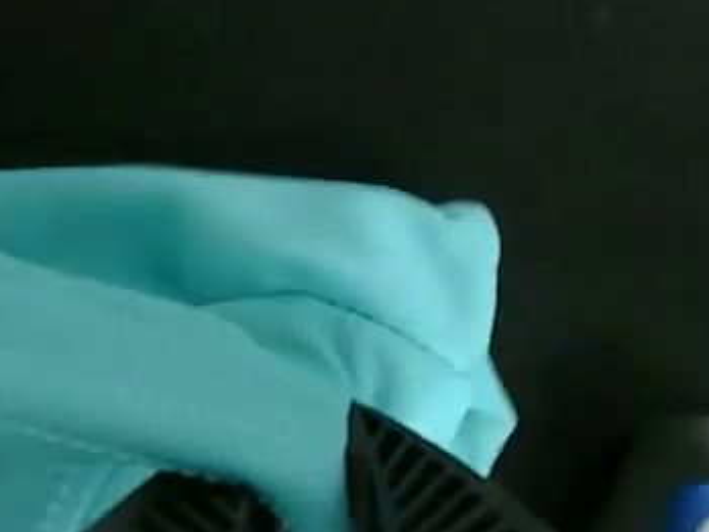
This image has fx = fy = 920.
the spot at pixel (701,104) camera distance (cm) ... 20.2
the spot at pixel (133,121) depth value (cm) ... 18.2
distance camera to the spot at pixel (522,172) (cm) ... 19.2
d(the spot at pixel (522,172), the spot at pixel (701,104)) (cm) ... 4.5
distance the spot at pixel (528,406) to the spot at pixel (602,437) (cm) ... 1.6
